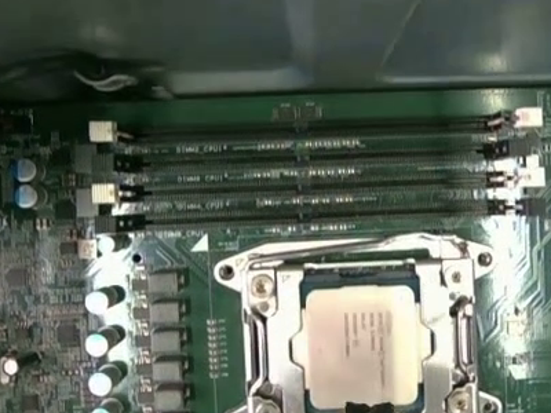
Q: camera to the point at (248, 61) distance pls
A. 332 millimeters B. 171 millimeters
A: B.
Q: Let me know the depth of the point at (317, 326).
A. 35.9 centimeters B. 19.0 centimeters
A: B.
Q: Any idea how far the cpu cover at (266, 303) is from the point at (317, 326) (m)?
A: 0.020 meters
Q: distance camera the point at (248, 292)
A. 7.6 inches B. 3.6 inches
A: A.
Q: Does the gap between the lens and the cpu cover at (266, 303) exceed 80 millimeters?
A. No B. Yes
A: B.
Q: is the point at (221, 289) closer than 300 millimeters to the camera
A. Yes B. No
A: A.
